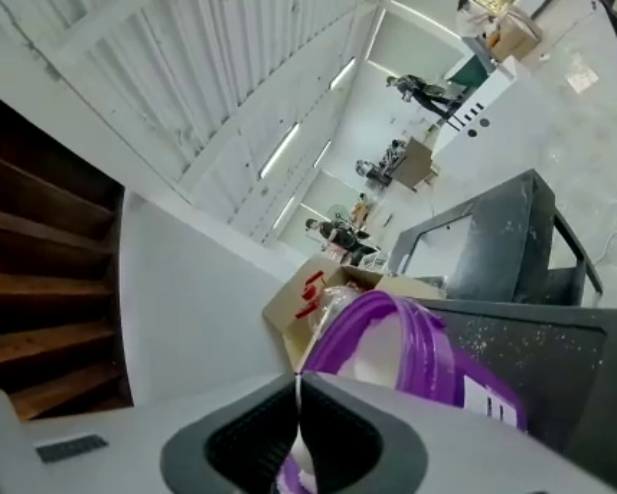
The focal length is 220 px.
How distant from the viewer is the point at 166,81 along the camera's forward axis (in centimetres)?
126.2

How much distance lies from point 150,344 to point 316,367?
61.56 inches

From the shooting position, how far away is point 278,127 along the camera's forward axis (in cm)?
354.9

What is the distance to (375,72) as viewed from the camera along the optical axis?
392.3 cm

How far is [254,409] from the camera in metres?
0.06

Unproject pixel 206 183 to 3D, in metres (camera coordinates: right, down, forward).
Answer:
(-1.267, -0.815, 2.556)

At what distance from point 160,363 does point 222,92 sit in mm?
2496

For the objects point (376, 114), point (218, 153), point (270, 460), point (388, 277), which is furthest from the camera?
point (376, 114)

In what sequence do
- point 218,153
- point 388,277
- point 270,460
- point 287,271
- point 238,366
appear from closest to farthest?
point 270,460 → point 388,277 → point 238,366 → point 287,271 → point 218,153

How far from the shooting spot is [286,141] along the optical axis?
351.2 cm

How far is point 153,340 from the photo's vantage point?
120.8cm

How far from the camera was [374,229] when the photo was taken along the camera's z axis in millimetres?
5399

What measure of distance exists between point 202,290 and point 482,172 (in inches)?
128.29

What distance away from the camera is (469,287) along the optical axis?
625mm

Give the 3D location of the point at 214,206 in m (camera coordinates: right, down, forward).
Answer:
(-1.379, -0.610, 3.038)

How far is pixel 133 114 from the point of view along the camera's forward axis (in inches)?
46.09

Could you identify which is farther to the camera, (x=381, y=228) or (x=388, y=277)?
(x=381, y=228)

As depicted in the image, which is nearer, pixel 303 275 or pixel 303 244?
pixel 303 275

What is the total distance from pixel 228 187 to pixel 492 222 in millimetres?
3216

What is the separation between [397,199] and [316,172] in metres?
2.04

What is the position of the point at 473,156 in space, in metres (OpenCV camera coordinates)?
(1.946, -1.105, 2.173)

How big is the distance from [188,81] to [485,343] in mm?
2279

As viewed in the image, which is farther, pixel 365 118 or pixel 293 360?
pixel 365 118
